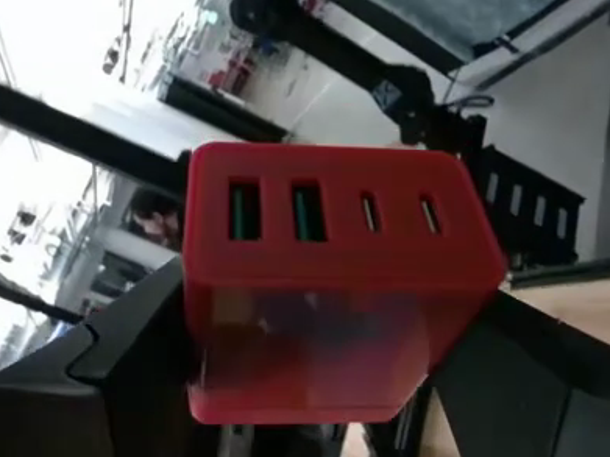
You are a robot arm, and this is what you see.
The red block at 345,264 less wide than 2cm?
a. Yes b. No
b. No
